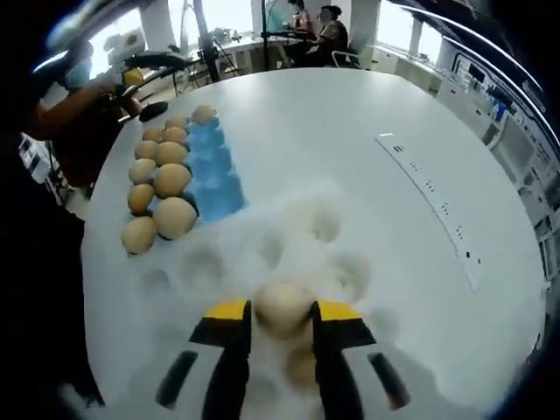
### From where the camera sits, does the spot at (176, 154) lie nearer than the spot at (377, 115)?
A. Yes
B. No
A

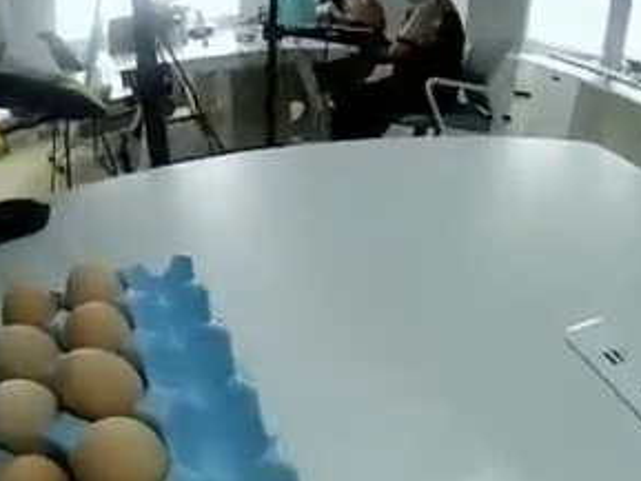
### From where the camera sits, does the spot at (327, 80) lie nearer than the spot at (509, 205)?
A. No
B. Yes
A

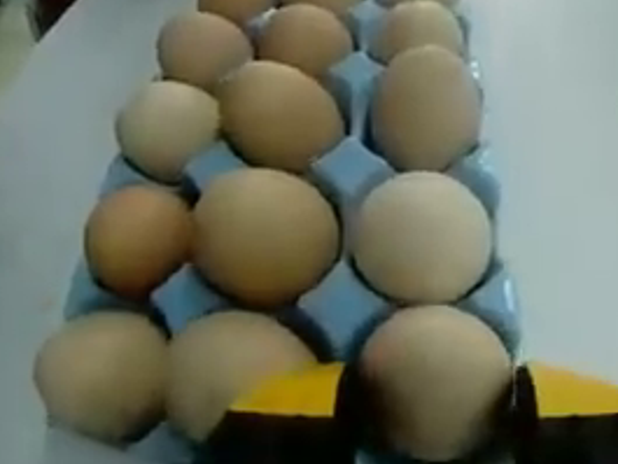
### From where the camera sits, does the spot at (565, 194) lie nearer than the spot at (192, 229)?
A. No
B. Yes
A

